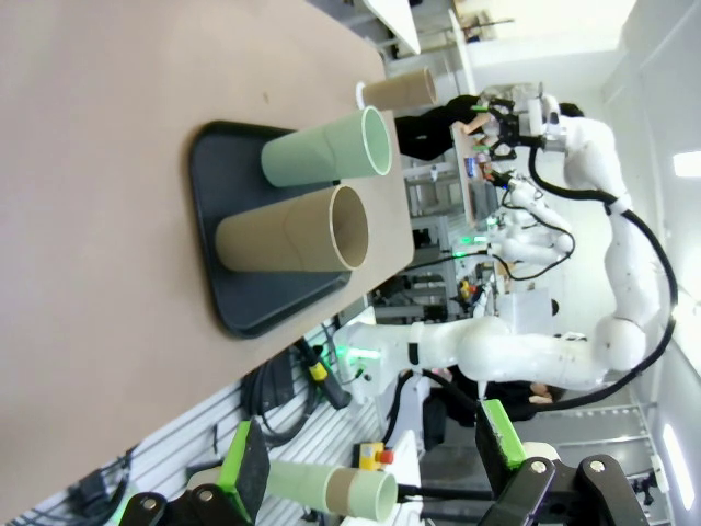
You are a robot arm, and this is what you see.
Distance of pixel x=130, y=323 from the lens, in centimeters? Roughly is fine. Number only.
33
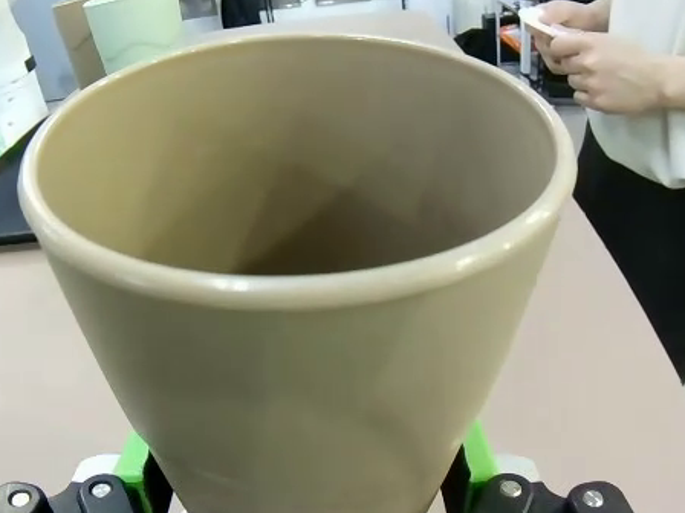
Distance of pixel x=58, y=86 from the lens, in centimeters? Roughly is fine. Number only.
392
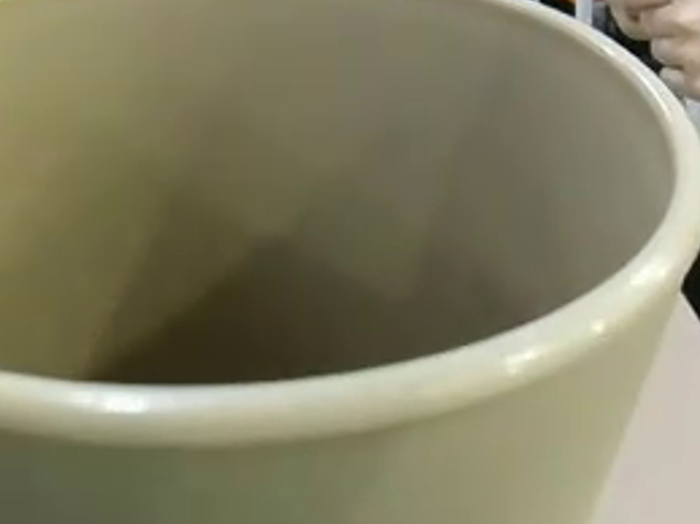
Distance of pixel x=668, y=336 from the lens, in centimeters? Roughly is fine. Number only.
36
